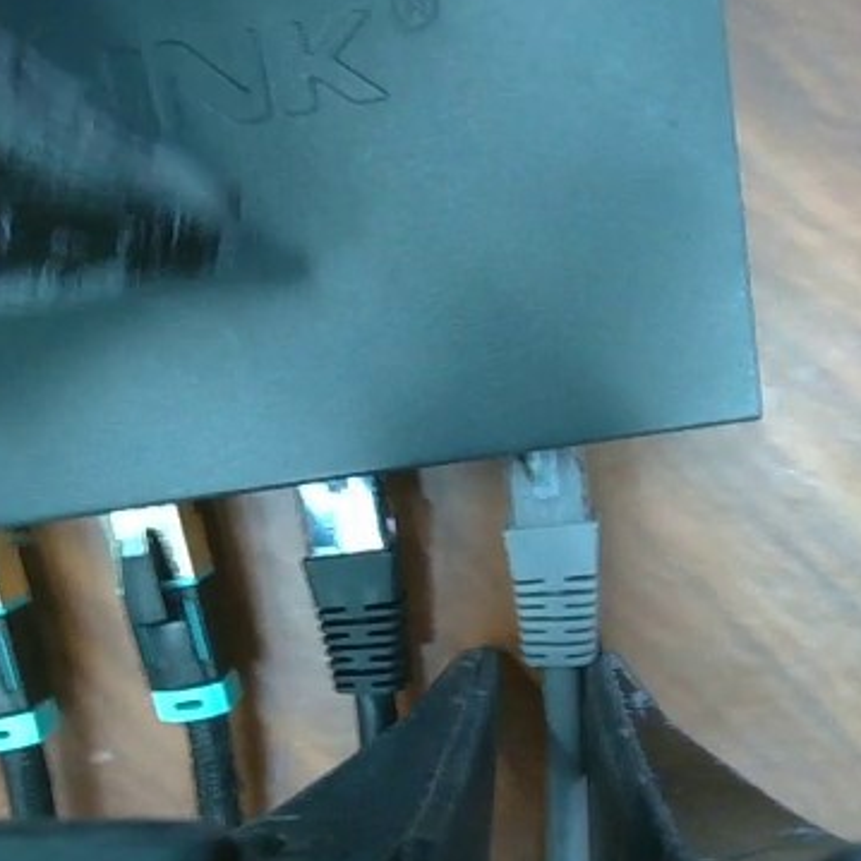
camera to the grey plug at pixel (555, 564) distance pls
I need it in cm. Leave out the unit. 13
